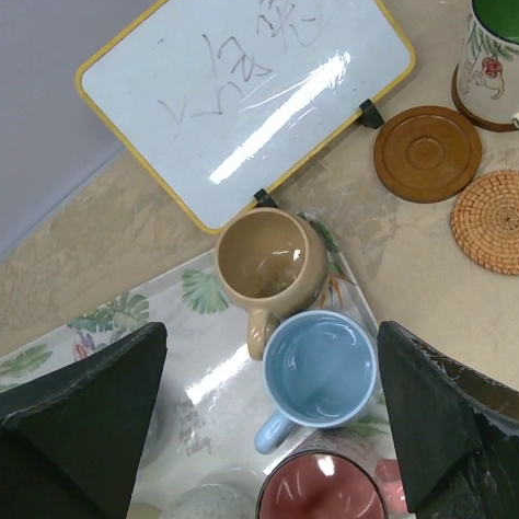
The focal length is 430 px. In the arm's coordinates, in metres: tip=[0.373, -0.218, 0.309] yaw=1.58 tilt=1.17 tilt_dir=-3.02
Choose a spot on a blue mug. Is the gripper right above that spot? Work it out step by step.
Blue mug: pixel (315, 370)
Going straight down, the gripper lands at: (356, 377)
Offset right in the image ~ -0.039 m
Offset up in the image ~ 0.007 m
Image right, in the arm's axes = (cos(yaw), sin(yaw)) = (cos(1.58), sin(1.58)) = (-0.009, 1.000)
Image up, in the arm's axes = (-sin(yaw), cos(yaw)) = (-1.000, -0.009)
Move = offset right * image right + offset up * image up = -0.039 * (-0.009, 1.000) + 0.007 * (-1.000, -0.009) = (-0.007, -0.039) m
Target = tip + move = (0.373, -0.218) + (-0.007, -0.039) = (0.366, -0.257) m
Distance to move = sqrt((-0.007)**2 + (-0.039)**2) = 0.040 m
Lined up (within 0.02 m)? 0.040 >= 0.02, so no
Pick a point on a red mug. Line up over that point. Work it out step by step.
Red mug: pixel (322, 492)
Going straight down, the gripper lands at: (356, 377)
Offset right in the image ~ -0.015 m
Offset up in the image ~ -0.079 m
Image right, in the arm's axes = (cos(yaw), sin(yaw)) = (cos(1.58), sin(1.58)) = (-0.009, 1.000)
Image up, in the arm's axes = (-sin(yaw), cos(yaw)) = (-1.000, -0.009)
Move = offset right * image right + offset up * image up = -0.015 * (-0.009, 1.000) + (-0.079) * (-1.000, -0.009) = (0.079, -0.014) m
Target = tip + move = (0.373, -0.218) + (0.079, -0.014) = (0.452, -0.232) m
Distance to move = sqrt(0.079**2 + (-0.014)**2) = 0.080 m
Lined up before the move (within 0.02 m)? 0.080 >= 0.02, so no
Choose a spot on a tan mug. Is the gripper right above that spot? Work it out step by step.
Tan mug: pixel (268, 262)
Going straight down, the gripper lands at: (356, 377)
Offset right in the image ~ -0.085 m
Offset up in the image ~ 0.116 m
Image right, in the arm's axes = (cos(yaw), sin(yaw)) = (cos(1.58), sin(1.58)) = (-0.009, 1.000)
Image up, in the arm's axes = (-sin(yaw), cos(yaw)) = (-1.000, -0.009)
Move = offset right * image right + offset up * image up = -0.085 * (-0.009, 1.000) + 0.116 * (-1.000, -0.009) = (-0.115, -0.086) m
Target = tip + move = (0.373, -0.218) + (-0.115, -0.086) = (0.258, -0.304) m
Distance to move = sqrt((-0.115)**2 + (-0.086)**2) = 0.144 m
Lined up (within 0.02 m)? 0.144 >= 0.02, so no
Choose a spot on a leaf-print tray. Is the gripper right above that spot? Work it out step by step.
Leaf-print tray: pixel (104, 323)
Going straight down, the gripper lands at: (356, 377)
Offset right in the image ~ -0.283 m
Offset up in the image ~ 0.062 m
Image right, in the arm's axes = (cos(yaw), sin(yaw)) = (cos(1.58), sin(1.58)) = (-0.009, 1.000)
Image up, in the arm's axes = (-sin(yaw), cos(yaw)) = (-1.000, -0.009)
Move = offset right * image right + offset up * image up = -0.283 * (-0.009, 1.000) + 0.062 * (-1.000, -0.009) = (-0.059, -0.284) m
Target = tip + move = (0.373, -0.218) + (-0.059, -0.284) = (0.314, -0.502) m
Distance to move = sqrt((-0.059)**2 + (-0.284)**2) = 0.290 m
Lined up (within 0.02 m)? 0.290 >= 0.02, so no
